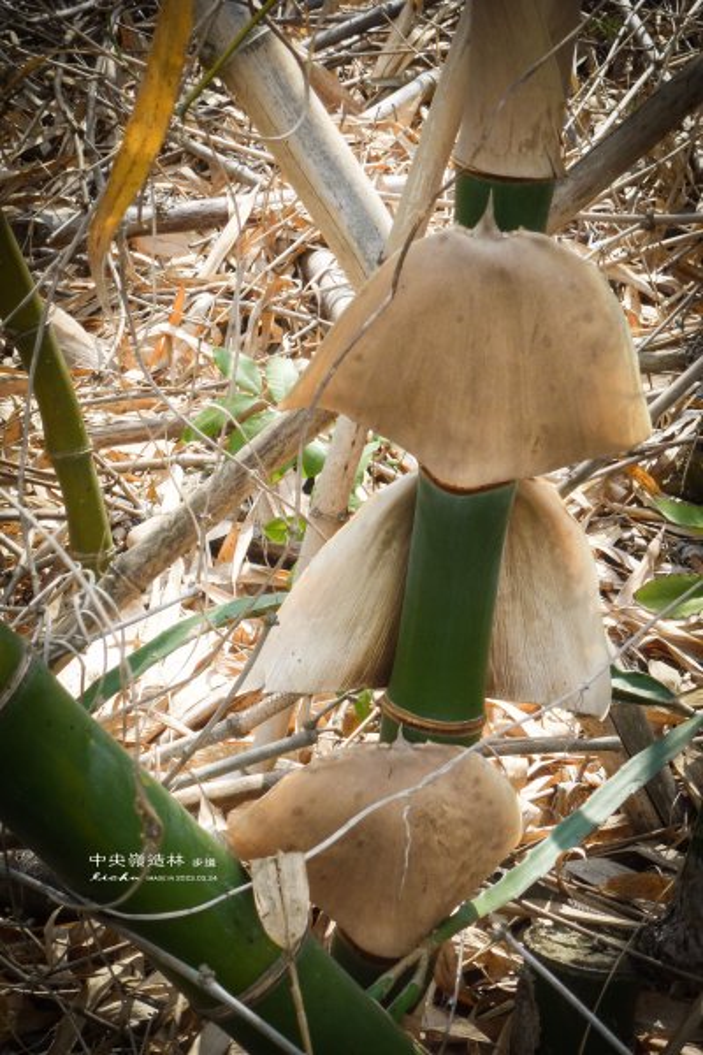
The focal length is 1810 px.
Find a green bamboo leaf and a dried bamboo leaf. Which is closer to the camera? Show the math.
Green bamboo leaf: pixel (174, 644), depth ≈ 127.4 cm
Dried bamboo leaf: pixel (484, 359), depth ≈ 95.7 cm
Depths: 95.7 < 127.4
Closer: dried bamboo leaf
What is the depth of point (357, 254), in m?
1.231
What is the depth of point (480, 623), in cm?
105.2
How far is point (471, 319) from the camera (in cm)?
95.5
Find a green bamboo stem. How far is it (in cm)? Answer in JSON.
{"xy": [456, 545], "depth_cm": 102.7}
